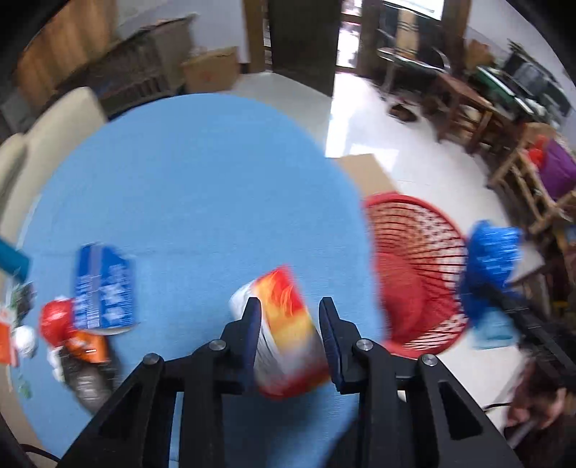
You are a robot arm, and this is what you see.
From this vantage point, how far off is pixel (x=381, y=201)? [cm]
29.5 cm.
From this vantage point, how far off is the red-and-white carton seen at (x=286, y=331)? [cm]
11.3 cm.
From this vantage point, how far off is pixel (x=340, y=114)? [cm]
131.8 cm.
From this vantage point, how far off is pixel (x=332, y=337)? [cm]
8.6 cm.
From this vantage point, how far off is the blue counter seen at (x=202, y=187)? [cm]
24.9 cm.
From this vantage point, how far off is pixel (x=213, y=218)? [cm]
22.8 cm.
As seen in the photo, which lies farther from the camera: pixel (x=226, y=111) or pixel (x=213, y=184)?
Pixel (x=226, y=111).
From the camera, how far is pixel (x=127, y=154)? [cm]
30.4 cm.
